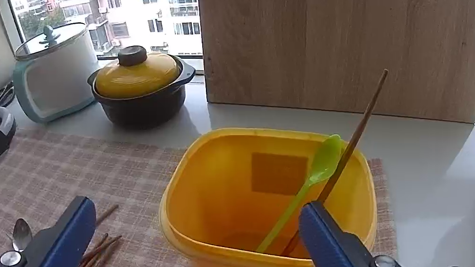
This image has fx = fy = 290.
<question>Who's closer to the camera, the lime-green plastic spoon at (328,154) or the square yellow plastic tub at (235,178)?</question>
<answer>The lime-green plastic spoon.</answer>
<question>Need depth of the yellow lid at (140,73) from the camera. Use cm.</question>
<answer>46.0 cm.</answer>
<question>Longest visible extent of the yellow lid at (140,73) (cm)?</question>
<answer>14.2 cm.</answer>
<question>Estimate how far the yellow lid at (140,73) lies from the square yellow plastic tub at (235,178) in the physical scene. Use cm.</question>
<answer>26.4 cm.</answer>
